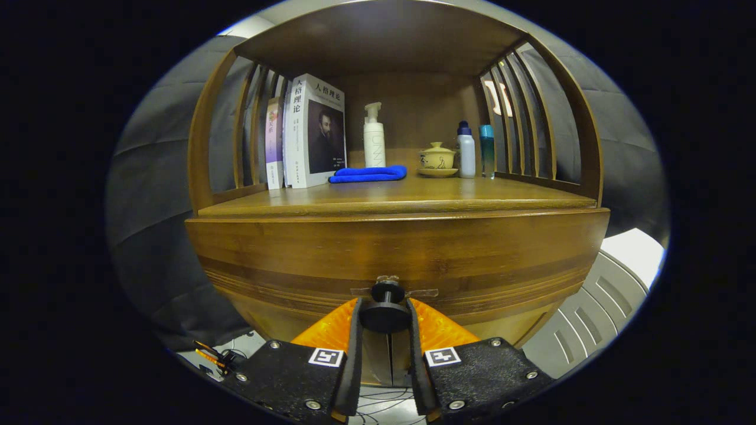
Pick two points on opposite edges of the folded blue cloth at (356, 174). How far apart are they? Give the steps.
True size ≈ 14.2 cm
Edge pixels: (330, 176), (406, 172)
Size in the image = sqrt((406 - 330)^2 + (176 - 172)^2) = 76 px
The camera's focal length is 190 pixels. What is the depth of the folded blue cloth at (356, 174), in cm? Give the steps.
Depth = focal length * true size / size in the image = 190 * 14.2 / 76 = 35.5 cm
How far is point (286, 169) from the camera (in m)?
0.32
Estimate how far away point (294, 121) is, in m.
0.27
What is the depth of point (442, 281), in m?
0.15
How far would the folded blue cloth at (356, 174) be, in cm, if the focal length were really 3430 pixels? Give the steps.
Depth = focal length * true size / size in the image = 3430 * 14.2 / 76 = 640.9 cm
